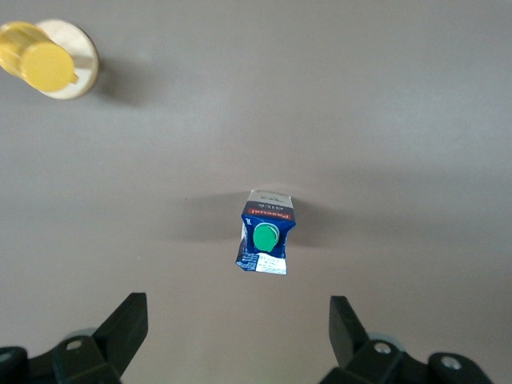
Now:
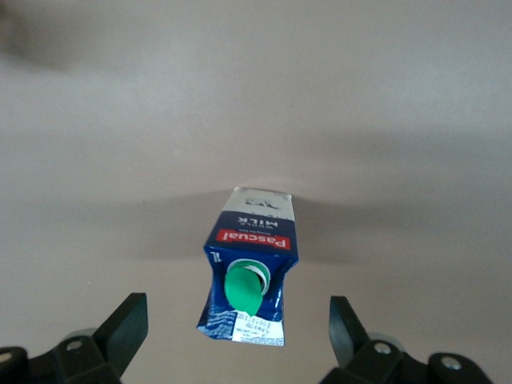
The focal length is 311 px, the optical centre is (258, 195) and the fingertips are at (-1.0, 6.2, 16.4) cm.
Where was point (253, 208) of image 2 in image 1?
[266, 200]
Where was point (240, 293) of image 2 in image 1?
[262, 239]
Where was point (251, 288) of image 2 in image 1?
[268, 237]
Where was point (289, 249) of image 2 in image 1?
[290, 219]
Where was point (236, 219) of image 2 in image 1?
[257, 204]
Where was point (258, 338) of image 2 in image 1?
[271, 269]
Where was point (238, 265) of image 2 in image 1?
[261, 226]
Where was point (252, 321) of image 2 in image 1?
[268, 259]
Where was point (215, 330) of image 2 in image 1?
[246, 265]
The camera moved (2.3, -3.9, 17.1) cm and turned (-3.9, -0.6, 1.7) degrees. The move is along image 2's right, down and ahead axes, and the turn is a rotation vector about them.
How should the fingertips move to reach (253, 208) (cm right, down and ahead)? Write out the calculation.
Same point in image 1: (266, 200)
Lens distortion: small
Without the rotation = (266, 200) rotated by (3.9, 0.6, -1.7) degrees = (269, 179)
Shift in y = 179 - 208 = -29 px
Pixels from centre = 179 - 195 = -16 px
Depth = (focal length * move down - pixels from centre * move ahead) / shift = (311 * (-3.9) - (-16) * 17.1) / (-29) = (-1212.9 - (-273.6)) / (-29) = -939.3 / (-29) = 32.4 cm
Right of the camera = (x - centre x) * depth / focal length = (253 - 258) * 32.4 / 311 = -0.5 cm
Down from the camera = (y - centre y) * depth / focal length = (208 - 195) * 32.4 / 311 = 1.4 cm
Offset = (right, down, depth) - fingertips = (-0.5, 1.4, 32.4) - (-1.0, 6.2, 16.4) = (0.5, -4.8, 16.0) cm
Would the fingertips close on that exact spot? no
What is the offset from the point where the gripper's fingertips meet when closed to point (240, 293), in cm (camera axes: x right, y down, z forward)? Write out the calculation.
Same point in image 1: (262, 239)
Lens distortion: small
Without the rotation = (262, 239) rotated by (3.9, 0.6, -1.7) degrees = (266, 217)
Shift in y = 217 - 293 = -76 px
Pixels from centre = 217 - 195 = 22 px
Depth = (focal length * move down - pixels from centre * move ahead) / shift = (311 * (-3.9) - 22 * 17.1) / (-76) = (-1212.9 - 376.2) / (-76) = -1589.1 / (-76) = 20.9 cm
Right of the camera = (x - centre x) * depth / focal length = (240 - 258) * 20.9 / 311 = -1.2 cm
Down from the camera = (y - centre y) * depth / focal length = (293 - 195) * 20.9 / 311 = 6.6 cm
Offset = (right, down, depth) - fingertips = (-1.2, 6.6, 20.9) - (-1.0, 6.2, 16.4) = (-0.2, 0.4, 4.5) cm
Would the fingertips close on that exact spot? no
